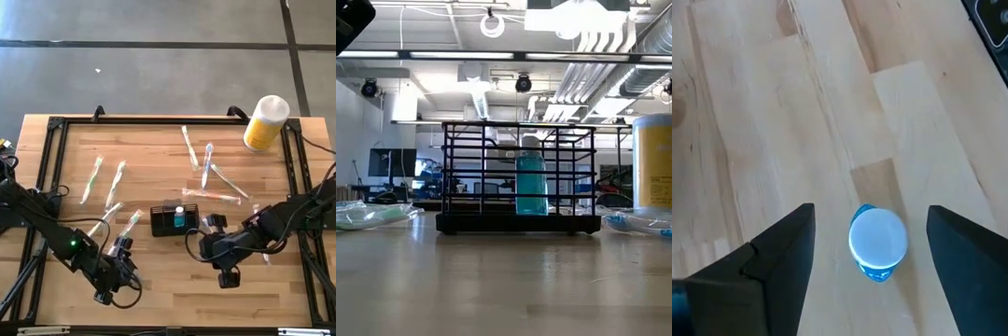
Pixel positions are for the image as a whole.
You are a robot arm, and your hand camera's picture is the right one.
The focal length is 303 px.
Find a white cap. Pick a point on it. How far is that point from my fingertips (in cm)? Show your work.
Where the fingertips would meet: pixel (870, 223), depth ≈ 11.0 cm
White cap: pixel (879, 240), depth ≈ 11.3 cm
Forward = object depth - fingertip depth = 11.3 - 11.0 = 0.3 cm
Right of the fingertips ≈ 0.4 cm
Down from the fingertips ≈ 0.7 cm
Distance = √(forward² + right² + down²) = √(0.3² + 0.4² + 0.7²) = 0.9 cm
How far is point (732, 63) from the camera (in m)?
0.248
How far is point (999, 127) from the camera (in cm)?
22.0
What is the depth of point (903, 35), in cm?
24.7
